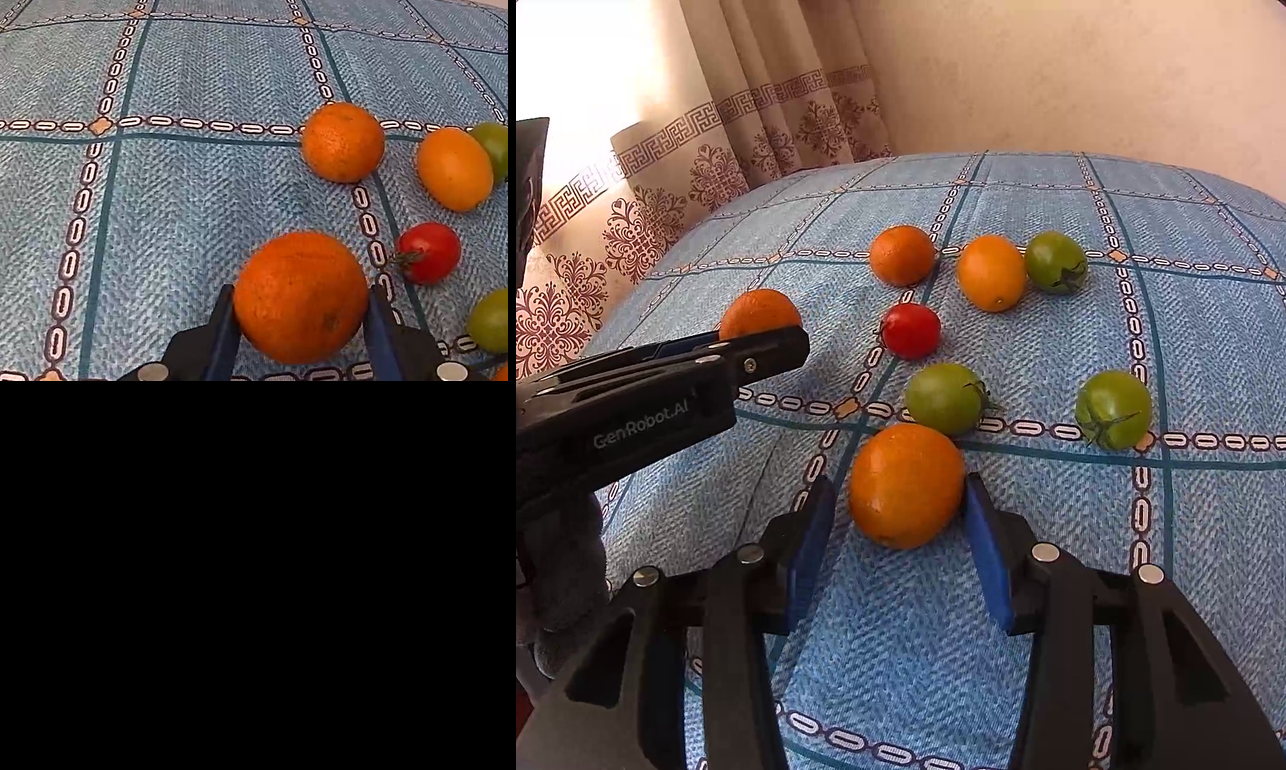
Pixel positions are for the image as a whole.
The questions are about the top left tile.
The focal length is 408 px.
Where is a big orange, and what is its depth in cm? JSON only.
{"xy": [301, 297], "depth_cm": 10.0}
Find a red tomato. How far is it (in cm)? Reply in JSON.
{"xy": [426, 252], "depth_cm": 15.1}
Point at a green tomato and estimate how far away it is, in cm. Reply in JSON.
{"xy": [501, 151], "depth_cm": 19.5}
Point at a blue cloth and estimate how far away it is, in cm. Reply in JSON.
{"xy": [40, 226], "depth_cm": 14.4}
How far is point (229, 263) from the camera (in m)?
0.152
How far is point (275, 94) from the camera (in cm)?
22.9
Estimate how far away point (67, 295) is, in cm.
12.8
